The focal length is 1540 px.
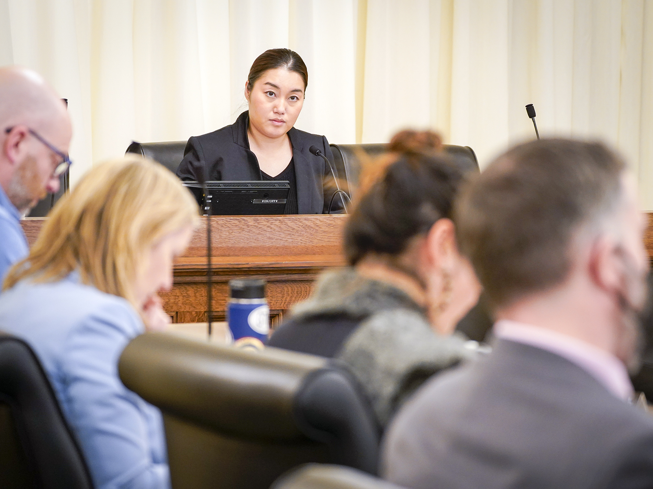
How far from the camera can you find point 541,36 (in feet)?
31.6

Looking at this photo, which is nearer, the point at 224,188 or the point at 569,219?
the point at 569,219

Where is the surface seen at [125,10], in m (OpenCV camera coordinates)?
(-1.13, -1.32, 8.64)

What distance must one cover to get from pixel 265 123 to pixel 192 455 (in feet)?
19.6

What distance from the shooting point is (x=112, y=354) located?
2.13m

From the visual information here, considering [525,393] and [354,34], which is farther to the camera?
[354,34]

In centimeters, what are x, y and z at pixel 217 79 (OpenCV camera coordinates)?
(-63, -96, 890)

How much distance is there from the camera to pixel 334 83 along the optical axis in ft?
29.7

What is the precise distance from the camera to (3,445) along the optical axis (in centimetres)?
191

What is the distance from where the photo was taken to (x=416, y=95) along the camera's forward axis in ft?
30.8

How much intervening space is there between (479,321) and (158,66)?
4.87 meters

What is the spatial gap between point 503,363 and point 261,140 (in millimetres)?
6517

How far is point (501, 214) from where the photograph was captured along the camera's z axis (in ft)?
4.50

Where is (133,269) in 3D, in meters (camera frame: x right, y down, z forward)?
(-0.31, 0.04, 2.45)

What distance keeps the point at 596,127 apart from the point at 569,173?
29.0 feet

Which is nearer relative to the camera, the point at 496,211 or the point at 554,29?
the point at 496,211

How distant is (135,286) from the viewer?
250 centimetres

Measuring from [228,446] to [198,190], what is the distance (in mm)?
4634

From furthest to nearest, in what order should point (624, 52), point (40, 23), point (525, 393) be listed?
point (624, 52) → point (40, 23) → point (525, 393)

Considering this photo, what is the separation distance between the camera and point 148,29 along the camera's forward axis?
345 inches

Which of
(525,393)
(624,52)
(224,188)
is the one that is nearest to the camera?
(525,393)

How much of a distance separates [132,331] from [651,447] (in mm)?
1236

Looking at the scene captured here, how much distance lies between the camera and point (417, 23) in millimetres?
9432
